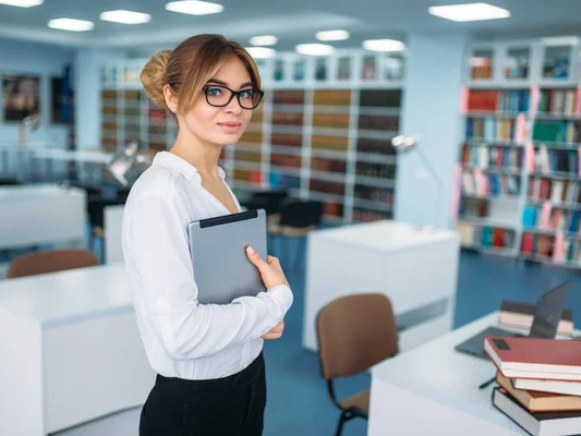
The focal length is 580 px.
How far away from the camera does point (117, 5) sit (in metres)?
7.21

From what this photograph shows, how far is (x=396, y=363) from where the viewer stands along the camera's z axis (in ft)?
6.29

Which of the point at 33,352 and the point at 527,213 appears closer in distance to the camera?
the point at 33,352

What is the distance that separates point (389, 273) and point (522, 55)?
5.22m

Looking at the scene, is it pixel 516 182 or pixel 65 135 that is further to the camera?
pixel 65 135

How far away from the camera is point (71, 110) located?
1335 cm

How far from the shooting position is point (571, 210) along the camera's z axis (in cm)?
691

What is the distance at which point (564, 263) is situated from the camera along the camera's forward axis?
6941 millimetres

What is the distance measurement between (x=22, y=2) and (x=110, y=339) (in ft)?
21.0

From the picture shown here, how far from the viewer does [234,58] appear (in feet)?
3.77

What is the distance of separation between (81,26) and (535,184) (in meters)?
7.14

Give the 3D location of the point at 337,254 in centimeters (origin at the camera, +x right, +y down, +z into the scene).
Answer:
(31, 24, 391)

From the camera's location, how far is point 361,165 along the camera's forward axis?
898cm

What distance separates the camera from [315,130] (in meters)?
9.44

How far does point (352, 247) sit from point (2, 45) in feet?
36.5

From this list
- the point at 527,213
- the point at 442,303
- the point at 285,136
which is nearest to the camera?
the point at 442,303

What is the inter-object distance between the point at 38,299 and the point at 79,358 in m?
0.32

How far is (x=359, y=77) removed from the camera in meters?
8.94

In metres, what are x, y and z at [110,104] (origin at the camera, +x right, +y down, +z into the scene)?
(-3.91, -2.47, 12.63)

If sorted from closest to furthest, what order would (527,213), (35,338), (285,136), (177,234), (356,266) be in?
(177,234), (35,338), (356,266), (527,213), (285,136)

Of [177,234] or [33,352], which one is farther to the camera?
[33,352]

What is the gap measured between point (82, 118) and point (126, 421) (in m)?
11.6

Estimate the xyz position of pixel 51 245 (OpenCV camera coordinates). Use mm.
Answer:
(-2777, 323, 6755)
